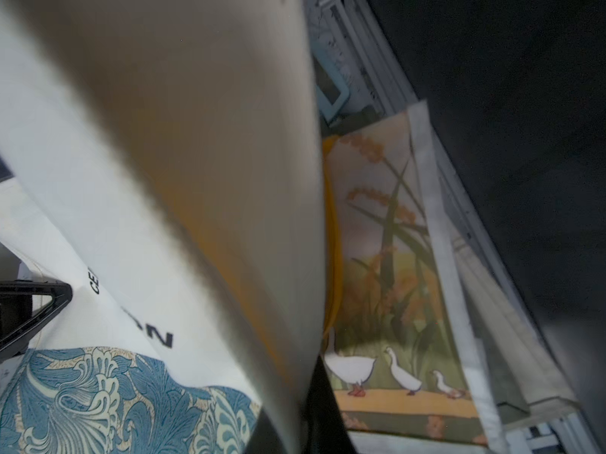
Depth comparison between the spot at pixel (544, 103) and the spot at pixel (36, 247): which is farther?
Comparing how far the spot at pixel (544, 103) and the spot at pixel (36, 247) are from the camera, the farther is the spot at pixel (36, 247).

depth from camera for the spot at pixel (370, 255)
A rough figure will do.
In this image, the depth of the spot at pixel (370, 255) is roughly 20 centimetres.

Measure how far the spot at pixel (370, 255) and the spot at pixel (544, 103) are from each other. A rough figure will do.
The actual distance between the spot at pixel (370, 255) and the spot at pixel (544, 103) is close to 16 centimetres.

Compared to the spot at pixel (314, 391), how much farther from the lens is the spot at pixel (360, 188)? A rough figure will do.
The spot at pixel (360, 188) is farther from the camera than the spot at pixel (314, 391) by 13 centimetres.

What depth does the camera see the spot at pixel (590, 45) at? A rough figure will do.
The distance from the camera to the spot at pixel (590, 45) is 14 centimetres.

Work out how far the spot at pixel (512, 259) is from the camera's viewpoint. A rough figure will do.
From where the picture was taken, the spot at pixel (512, 259) is about 31 centimetres away.

